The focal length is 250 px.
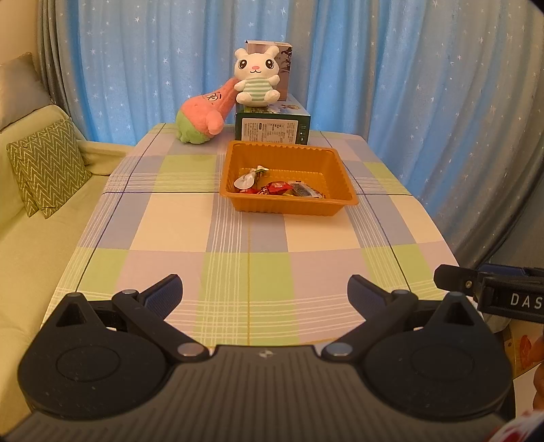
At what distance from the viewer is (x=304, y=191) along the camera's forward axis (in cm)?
53.3

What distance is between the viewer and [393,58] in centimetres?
73.1

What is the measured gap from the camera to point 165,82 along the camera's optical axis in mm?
942

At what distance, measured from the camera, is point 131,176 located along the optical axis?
586 mm

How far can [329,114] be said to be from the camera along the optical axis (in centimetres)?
97.1

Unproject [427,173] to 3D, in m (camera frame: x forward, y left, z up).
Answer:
(1.012, -0.765, 0.199)

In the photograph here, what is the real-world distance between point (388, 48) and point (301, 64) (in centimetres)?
34.6

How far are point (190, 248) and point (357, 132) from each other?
0.800m

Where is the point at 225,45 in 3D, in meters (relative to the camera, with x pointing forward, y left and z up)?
(0.834, 0.160, 0.670)

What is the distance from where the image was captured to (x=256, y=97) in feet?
2.043

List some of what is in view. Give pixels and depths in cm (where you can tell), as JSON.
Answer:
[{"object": "white rabbit plush", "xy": [256, 78], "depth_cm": 60.7}, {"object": "green box", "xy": [272, 128], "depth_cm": 65.9}, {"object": "orange plastic tray", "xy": [343, 173], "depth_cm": 54.7}, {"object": "zigzag cushion", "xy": [48, 166]}, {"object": "taller box", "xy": [283, 67], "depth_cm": 67.1}]

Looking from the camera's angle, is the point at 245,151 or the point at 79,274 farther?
the point at 245,151

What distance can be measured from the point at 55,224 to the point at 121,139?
0.612 meters

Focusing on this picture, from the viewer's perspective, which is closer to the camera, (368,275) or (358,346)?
(358,346)

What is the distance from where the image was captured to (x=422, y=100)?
0.782 meters

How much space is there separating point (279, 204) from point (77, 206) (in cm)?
101.4

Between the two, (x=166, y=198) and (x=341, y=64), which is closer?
(x=166, y=198)

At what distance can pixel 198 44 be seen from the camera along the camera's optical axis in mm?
817
